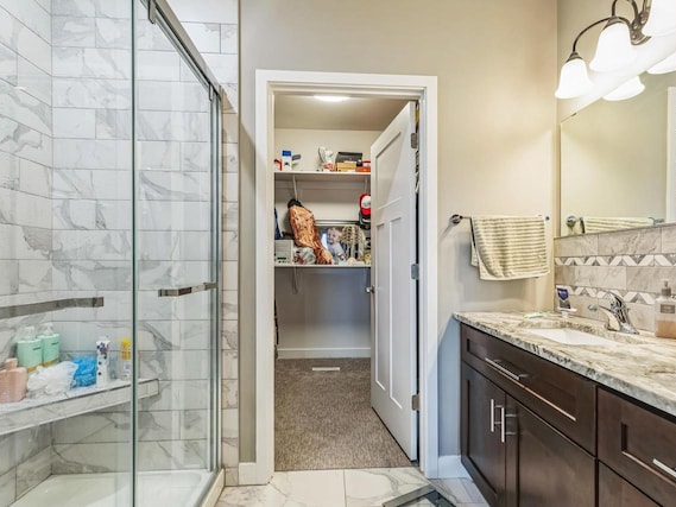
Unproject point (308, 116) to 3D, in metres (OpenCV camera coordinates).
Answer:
(-0.29, -1.36, 3.74)

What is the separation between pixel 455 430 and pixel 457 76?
6.32 ft

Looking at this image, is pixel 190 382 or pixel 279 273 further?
pixel 279 273

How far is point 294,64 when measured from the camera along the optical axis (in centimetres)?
197

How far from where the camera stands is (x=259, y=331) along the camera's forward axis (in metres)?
1.96

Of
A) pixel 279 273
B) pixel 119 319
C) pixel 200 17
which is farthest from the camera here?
pixel 279 273

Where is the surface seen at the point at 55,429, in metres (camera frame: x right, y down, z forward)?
(-1.27, 0.79, 1.74)

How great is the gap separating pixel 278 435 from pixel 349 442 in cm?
48

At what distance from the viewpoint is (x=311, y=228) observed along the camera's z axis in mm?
3996

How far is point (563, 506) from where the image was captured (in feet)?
3.63

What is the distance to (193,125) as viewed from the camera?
184cm

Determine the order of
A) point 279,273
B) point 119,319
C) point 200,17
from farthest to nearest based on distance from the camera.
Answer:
point 279,273, point 200,17, point 119,319

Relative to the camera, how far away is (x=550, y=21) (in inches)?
80.5

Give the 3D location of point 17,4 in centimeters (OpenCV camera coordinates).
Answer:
(-137, -107, 165)

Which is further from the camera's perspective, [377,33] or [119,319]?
[377,33]

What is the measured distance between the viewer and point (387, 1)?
1995 mm

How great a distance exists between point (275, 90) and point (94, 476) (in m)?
2.02

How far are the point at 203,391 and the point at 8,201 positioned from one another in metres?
1.18

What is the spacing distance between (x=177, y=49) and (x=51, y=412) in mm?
1682

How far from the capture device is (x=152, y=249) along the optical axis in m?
1.55

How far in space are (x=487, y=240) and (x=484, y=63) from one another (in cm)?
98

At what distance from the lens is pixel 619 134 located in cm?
164

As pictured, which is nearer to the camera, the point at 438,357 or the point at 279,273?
the point at 438,357
